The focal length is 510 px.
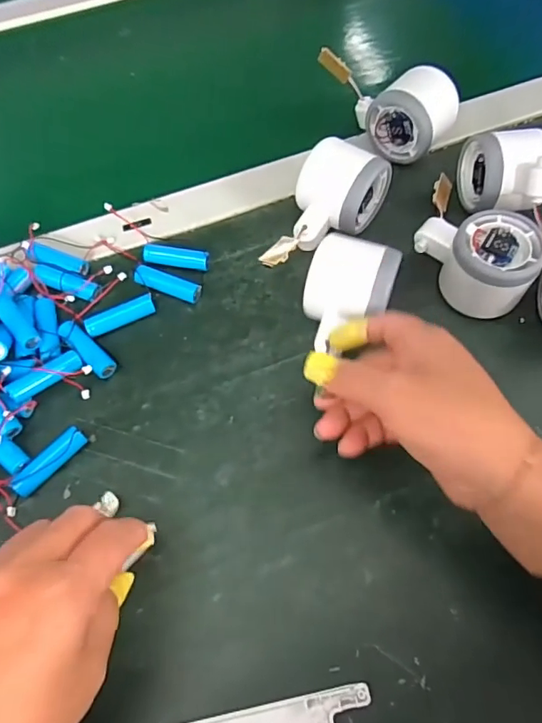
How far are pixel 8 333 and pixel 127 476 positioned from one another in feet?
0.430

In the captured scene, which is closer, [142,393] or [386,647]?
[386,647]

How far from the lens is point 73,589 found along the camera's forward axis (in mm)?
215

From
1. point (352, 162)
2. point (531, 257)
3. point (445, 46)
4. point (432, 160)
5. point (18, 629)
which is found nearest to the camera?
point (18, 629)

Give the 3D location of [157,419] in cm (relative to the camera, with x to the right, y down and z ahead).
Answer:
(-7.6, 3.9, 34.4)

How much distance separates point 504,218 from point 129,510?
31.4cm

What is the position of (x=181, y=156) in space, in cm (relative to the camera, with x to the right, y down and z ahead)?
(-10.7, -24.4, 61.0)

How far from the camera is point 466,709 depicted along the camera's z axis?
26.5 cm

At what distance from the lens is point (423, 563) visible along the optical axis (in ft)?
0.982

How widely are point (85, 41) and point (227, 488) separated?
18.96 inches

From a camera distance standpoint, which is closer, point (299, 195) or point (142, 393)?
point (142, 393)

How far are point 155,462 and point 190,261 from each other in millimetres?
155

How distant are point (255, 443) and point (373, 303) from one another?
0.387ft

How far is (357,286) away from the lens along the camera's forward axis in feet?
1.077

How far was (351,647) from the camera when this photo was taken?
279mm

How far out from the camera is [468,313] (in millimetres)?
360

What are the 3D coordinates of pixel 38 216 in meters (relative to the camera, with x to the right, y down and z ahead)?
(-0.259, -0.161, 0.569)

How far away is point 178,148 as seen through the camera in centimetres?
60.5

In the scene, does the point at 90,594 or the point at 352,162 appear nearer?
the point at 90,594

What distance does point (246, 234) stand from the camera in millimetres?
410

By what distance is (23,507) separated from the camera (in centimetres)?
31.5

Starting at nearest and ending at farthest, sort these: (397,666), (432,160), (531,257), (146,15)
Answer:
(397,666) < (531,257) < (432,160) < (146,15)

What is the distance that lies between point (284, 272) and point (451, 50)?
0.571m
